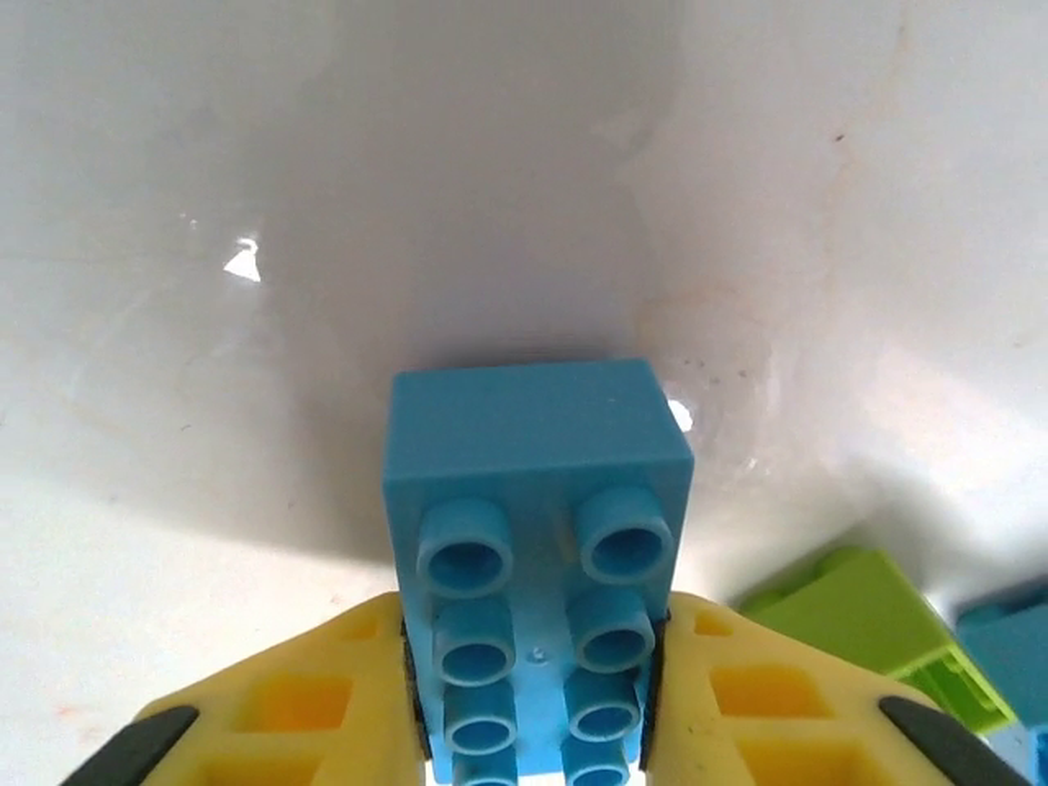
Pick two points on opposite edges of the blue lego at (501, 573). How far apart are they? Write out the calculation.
Actual span: about 3.1 cm
Edges: (398, 573), (670, 573)
Span in the image = 670 - 398 = 272 px
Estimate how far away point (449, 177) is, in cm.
7.0
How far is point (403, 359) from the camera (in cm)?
8.2
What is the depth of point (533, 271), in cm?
7.8
